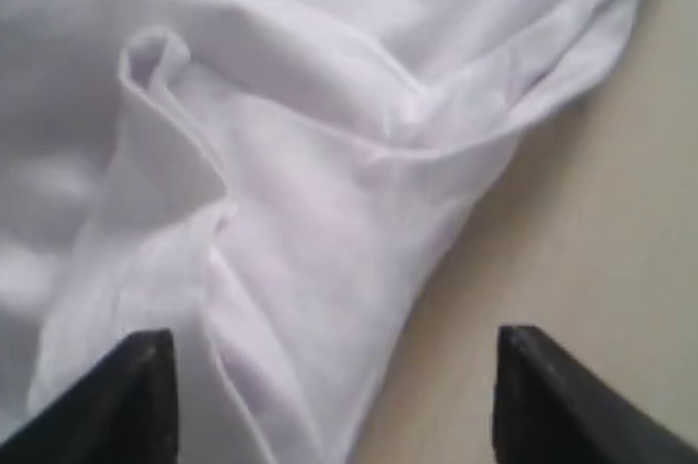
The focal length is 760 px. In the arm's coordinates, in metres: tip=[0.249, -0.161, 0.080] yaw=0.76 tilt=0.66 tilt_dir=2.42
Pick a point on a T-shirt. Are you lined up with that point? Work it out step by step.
T-shirt: pixel (301, 76)
Going straight down, the gripper lands at: (352, 395)
Error right in the image ≈ -0.013 m
Error up in the image ≈ 0.080 m
Image right, in the arm's axes = (cos(yaw), sin(yaw)) = (cos(0.76), sin(0.76)) = (0.725, 0.689)
Image up, in the arm's axes = (-sin(yaw), cos(yaw)) = (-0.689, 0.725)
Move = error right · image right + error up · image up = -0.013 · (0.725, 0.689) + 0.080 · (-0.689, 0.725) = (-0.065, 0.049) m
Goal = tip + move = (0.249, -0.161) + (-0.065, 0.049) = (0.184, -0.112) m
Length of the move = √((-0.065)² + 0.049²) = 0.081 m
Lined up (within 0.02 m)? 0.081 ≥ 0.02, so no
